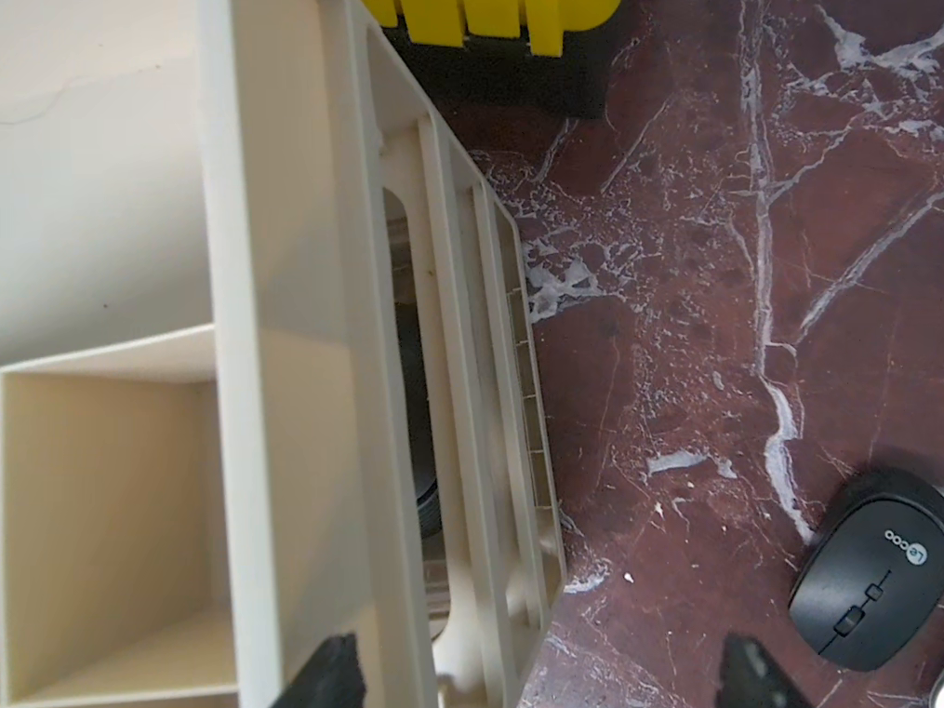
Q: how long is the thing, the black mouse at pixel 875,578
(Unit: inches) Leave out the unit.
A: 3.9
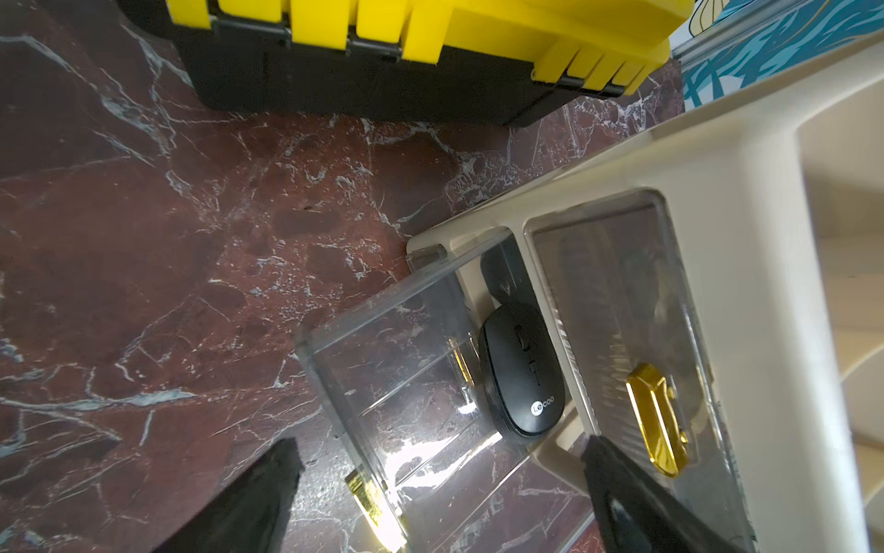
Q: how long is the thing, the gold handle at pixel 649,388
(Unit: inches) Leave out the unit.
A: 1.9
